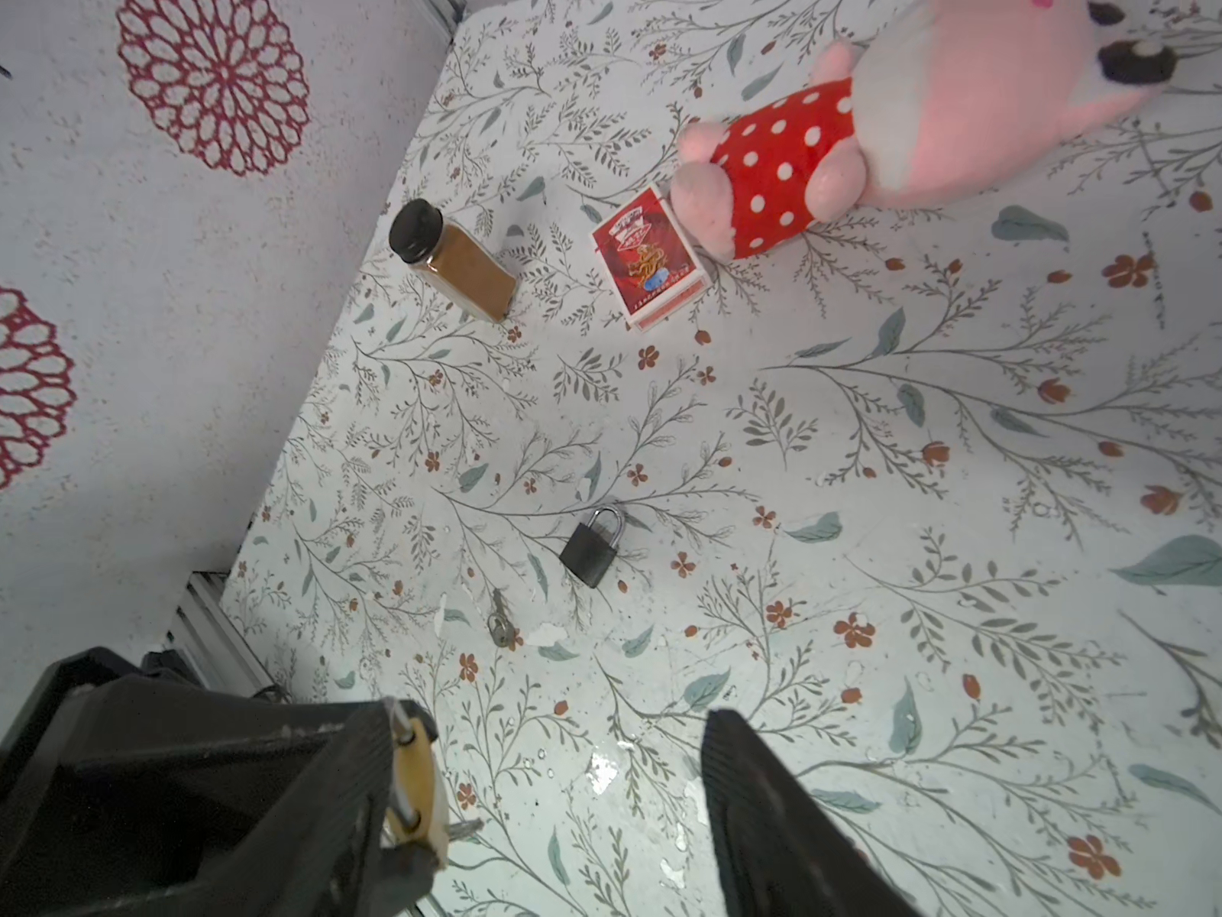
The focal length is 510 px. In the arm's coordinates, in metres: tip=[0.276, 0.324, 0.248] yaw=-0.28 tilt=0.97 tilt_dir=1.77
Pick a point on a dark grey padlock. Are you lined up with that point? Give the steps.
Dark grey padlock: at (590, 552)
Spot straight below the gripper: (783, 681)
Gap right in the image ≈ -0.105 m
Gap up in the image ≈ 0.072 m
Image right, in the arm's axes = (cos(yaw), sin(yaw)) = (cos(-0.28), sin(-0.28)) = (0.961, -0.276)
Image up, in the arm's axes = (-sin(yaw), cos(yaw)) = (0.276, 0.961)
Move = gap right · image right + gap up · image up = -0.105 · (0.961, -0.276) + 0.072 · (0.276, 0.961) = (-0.081, 0.098) m
Goal = tip + move = (0.276, 0.324) + (-0.081, 0.098) = (0.195, 0.422) m
Distance to move = √((-0.081)² + 0.098²) = 0.127 m
Lined up (within 0.02 m)? 0.127 ≥ 0.02, so no
